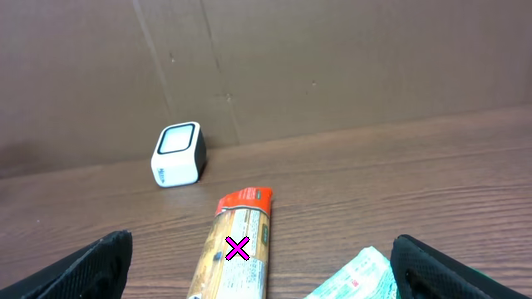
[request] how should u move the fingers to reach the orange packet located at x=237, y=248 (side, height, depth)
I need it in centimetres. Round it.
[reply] 3 left, then 15 down, then 15 forward
